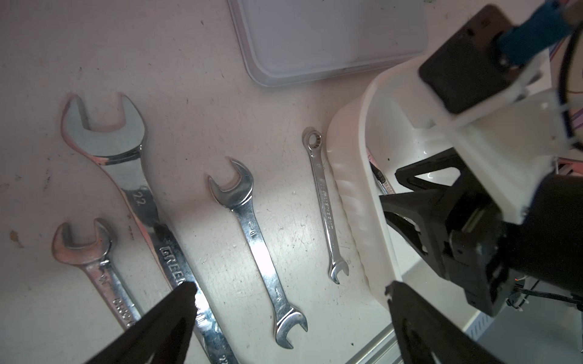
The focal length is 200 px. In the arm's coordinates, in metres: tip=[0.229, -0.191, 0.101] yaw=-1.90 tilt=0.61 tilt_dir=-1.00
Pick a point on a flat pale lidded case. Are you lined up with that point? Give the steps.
Flat pale lidded case: pixel (315, 37)
Spot straight below the gripper: (251, 241)
Offset right in the image ≈ 0.048 m
Offset up in the image ≈ 0.160 m
Image right, in the arm's axes = (cos(yaw), sin(yaw)) = (cos(-1.90), sin(-1.90)) = (-0.323, -0.946)
Image up, in the arm's axes = (-sin(yaw), cos(yaw)) = (0.946, -0.323)
Move = offset right · image right + offset up · image up = 0.048 · (-0.323, -0.946) + 0.160 · (0.946, -0.323) = (0.136, -0.097) m
Goal = tip + move = (0.229, -0.191) + (0.136, -0.097) = (0.365, -0.288) m
Distance to move = √(0.136² + (-0.097)²) = 0.167 m
Lined up (within 0.02 m)? 0.167 ≥ 0.02, so no
